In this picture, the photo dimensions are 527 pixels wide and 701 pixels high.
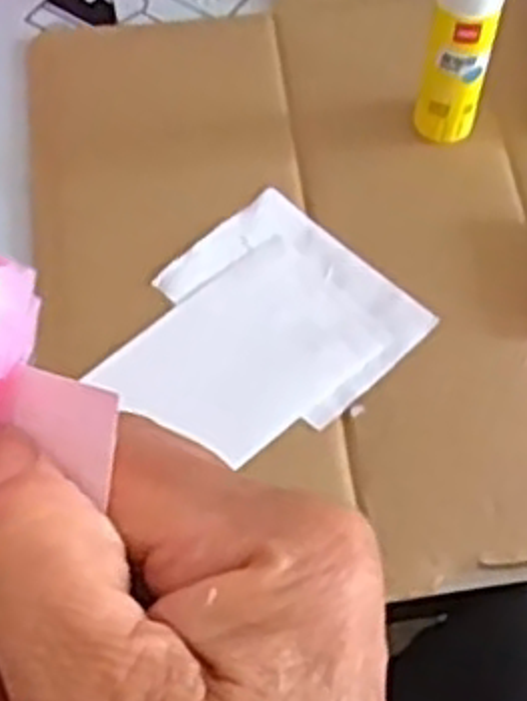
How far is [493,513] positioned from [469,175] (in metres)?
0.179

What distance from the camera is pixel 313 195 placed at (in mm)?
581

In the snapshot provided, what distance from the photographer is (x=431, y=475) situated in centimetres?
50.5

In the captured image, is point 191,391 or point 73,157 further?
point 73,157

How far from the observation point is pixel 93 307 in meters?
0.541

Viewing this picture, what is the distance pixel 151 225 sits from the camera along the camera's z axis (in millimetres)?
562

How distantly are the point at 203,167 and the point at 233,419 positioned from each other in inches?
5.49

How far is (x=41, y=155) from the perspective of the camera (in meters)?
0.584

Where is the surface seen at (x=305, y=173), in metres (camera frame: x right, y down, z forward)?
(0.021, -0.088, 0.588)

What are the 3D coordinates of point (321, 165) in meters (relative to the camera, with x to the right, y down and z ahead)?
(0.029, -0.092, 0.590)

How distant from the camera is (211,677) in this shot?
0.522ft

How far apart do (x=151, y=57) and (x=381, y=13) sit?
0.124 m

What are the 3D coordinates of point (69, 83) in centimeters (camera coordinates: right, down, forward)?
(-10.0, -13.7, 60.8)

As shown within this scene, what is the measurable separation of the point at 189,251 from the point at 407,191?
114 millimetres

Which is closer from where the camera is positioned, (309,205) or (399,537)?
(399,537)

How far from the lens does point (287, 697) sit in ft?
0.520

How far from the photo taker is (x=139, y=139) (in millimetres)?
588

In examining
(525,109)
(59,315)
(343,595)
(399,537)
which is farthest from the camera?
(525,109)

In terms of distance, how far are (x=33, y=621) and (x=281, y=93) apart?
48.1 centimetres

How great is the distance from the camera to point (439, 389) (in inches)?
20.55

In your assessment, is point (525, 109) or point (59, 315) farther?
point (525, 109)

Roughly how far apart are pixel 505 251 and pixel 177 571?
41.5cm

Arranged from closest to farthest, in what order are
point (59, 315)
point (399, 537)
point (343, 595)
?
point (343, 595)
point (399, 537)
point (59, 315)
